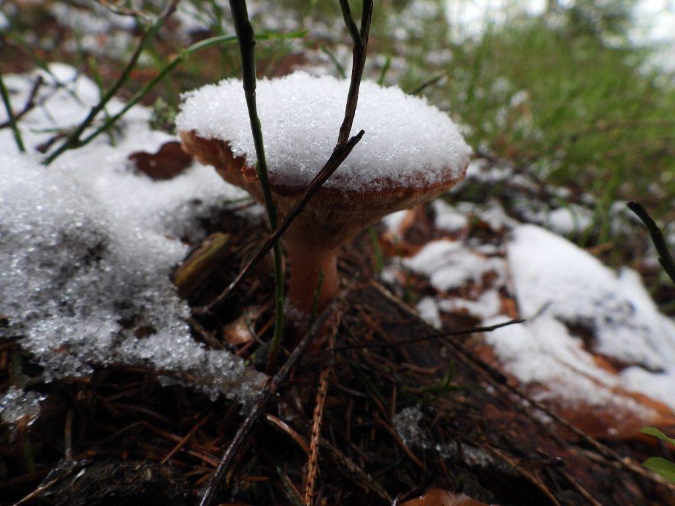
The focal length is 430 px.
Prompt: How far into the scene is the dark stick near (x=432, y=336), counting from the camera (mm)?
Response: 102

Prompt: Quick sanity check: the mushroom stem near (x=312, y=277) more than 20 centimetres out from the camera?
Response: No.

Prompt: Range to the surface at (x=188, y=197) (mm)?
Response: 132

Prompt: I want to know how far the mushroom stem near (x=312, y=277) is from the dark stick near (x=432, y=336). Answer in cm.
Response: 3.5

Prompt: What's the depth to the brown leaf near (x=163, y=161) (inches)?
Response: 5.5

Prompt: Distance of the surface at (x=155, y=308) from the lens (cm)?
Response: 10.4

